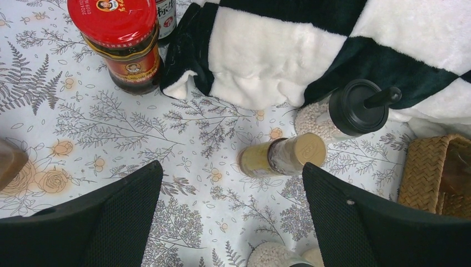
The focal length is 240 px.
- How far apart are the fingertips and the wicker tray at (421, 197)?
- about 0.33 m
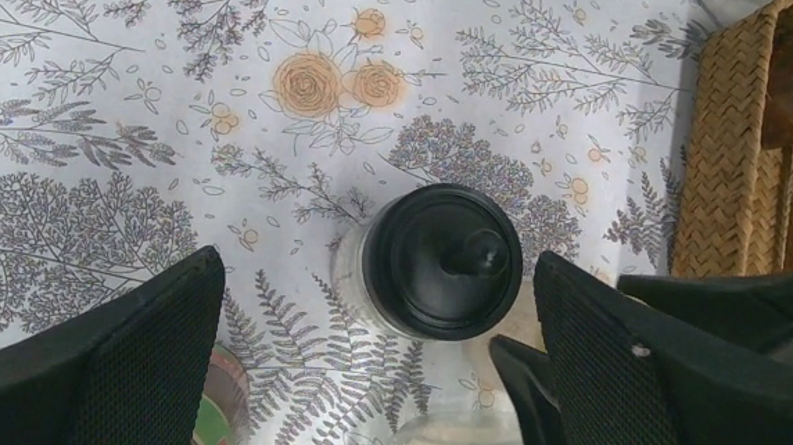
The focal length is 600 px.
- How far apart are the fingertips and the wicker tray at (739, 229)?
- about 0.26 m
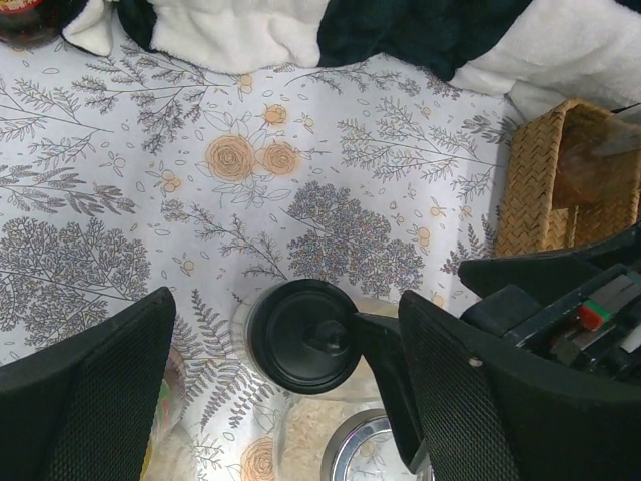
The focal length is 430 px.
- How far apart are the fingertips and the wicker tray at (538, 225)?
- about 0.28 m
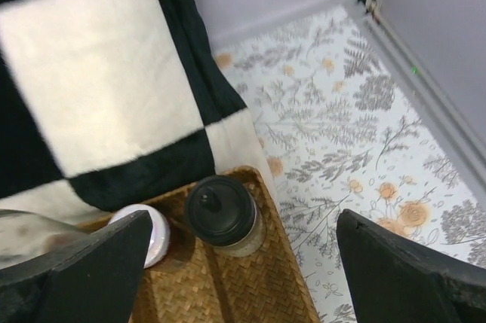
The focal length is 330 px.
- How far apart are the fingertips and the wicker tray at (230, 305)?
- about 0.25 m
